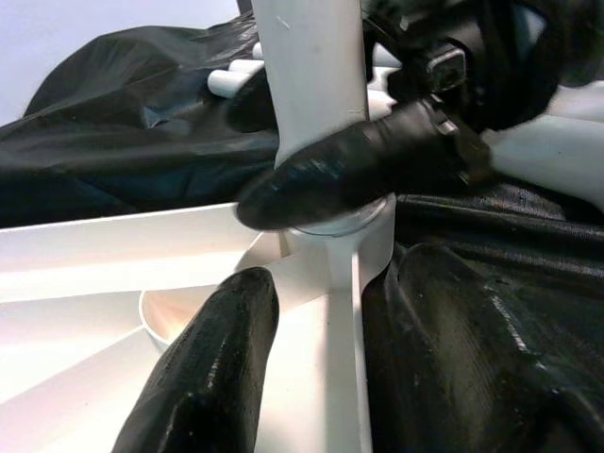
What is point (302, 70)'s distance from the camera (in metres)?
0.129

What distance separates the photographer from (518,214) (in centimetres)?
19.6

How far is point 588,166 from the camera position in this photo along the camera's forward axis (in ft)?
0.632

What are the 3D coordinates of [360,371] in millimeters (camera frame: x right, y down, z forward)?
(15, 45, 118)

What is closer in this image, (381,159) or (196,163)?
(381,159)

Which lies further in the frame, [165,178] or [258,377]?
[165,178]

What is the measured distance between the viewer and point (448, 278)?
3.18 inches

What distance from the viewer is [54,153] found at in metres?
0.276

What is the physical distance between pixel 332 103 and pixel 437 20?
4.3cm

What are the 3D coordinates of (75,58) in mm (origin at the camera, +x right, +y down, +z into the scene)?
(-283, -203, 456)

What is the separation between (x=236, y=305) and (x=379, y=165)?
67 millimetres

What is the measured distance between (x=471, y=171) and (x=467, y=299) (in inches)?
2.40

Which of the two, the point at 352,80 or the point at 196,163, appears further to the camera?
the point at 196,163

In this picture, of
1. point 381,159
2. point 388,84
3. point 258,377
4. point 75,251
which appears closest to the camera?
point 258,377

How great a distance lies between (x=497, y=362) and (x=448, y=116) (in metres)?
0.081

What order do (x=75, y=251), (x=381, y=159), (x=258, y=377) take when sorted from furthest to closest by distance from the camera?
(x=75, y=251) → (x=381, y=159) → (x=258, y=377)

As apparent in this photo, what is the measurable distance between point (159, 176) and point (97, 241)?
5.9cm

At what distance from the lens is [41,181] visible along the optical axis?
0.818ft

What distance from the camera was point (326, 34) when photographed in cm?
12.3

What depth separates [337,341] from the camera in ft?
0.516

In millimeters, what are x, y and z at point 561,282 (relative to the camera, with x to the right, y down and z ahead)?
(116, 26, 177)

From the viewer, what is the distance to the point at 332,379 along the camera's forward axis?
14.4 centimetres

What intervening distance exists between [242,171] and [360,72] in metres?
0.115
